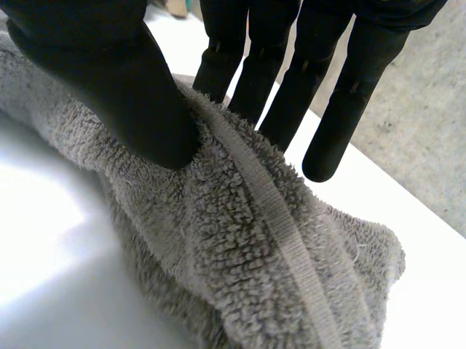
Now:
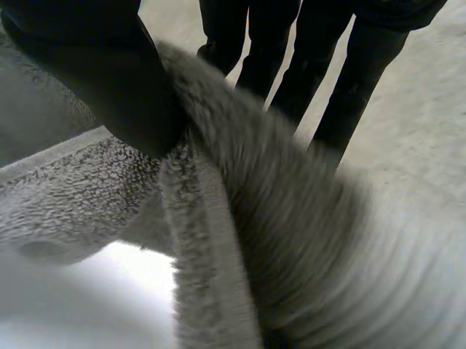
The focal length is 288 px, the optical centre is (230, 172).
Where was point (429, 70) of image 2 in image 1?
out of view
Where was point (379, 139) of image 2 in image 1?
out of view
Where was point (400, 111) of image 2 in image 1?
out of view
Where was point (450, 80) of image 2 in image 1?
out of view
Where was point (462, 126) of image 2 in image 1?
out of view
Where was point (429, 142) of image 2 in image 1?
out of view
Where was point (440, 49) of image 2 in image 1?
out of view
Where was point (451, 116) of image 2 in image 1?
out of view
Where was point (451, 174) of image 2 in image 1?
out of view
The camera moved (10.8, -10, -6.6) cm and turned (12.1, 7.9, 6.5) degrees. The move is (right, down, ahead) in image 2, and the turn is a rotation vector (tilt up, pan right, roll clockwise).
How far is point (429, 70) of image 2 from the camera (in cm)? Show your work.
Match in image 1: out of view, so can't triangulate
Estimated depth ≈ 54.1 cm
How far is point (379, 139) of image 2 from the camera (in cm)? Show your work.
Match in image 1: out of view, so can't triangulate
Estimated depth ≈ 58.6 cm
